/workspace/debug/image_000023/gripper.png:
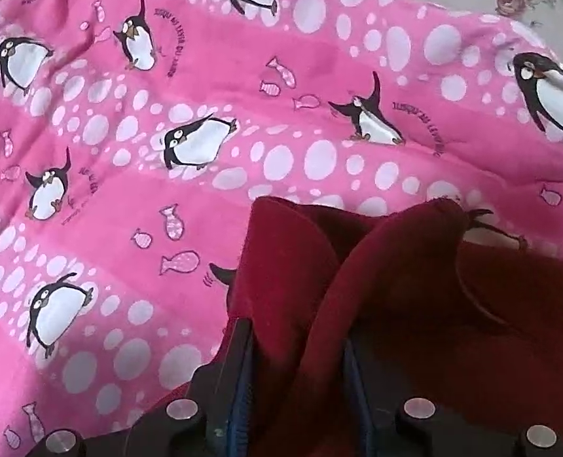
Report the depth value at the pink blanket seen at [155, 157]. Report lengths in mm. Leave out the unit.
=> 267
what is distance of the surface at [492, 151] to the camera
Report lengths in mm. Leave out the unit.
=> 194
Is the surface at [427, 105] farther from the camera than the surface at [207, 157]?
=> no
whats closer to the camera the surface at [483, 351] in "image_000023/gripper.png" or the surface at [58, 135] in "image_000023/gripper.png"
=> surface at [483, 351] in "image_000023/gripper.png"
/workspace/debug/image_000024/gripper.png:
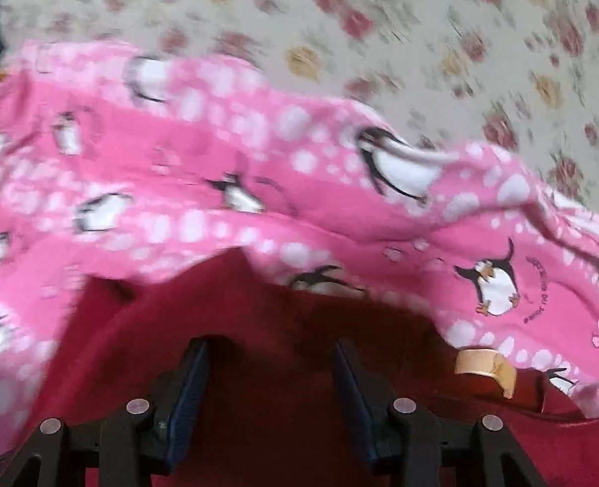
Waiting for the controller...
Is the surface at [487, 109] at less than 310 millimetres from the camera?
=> yes
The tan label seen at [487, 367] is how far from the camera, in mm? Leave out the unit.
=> 147
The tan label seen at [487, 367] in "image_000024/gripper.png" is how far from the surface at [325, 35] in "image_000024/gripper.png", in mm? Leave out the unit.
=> 231
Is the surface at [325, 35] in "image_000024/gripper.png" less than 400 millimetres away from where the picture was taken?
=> yes
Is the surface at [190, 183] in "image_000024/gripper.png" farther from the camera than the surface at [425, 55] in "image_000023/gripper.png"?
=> yes
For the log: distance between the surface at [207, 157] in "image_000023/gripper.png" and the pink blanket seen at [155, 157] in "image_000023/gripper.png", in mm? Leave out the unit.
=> 41
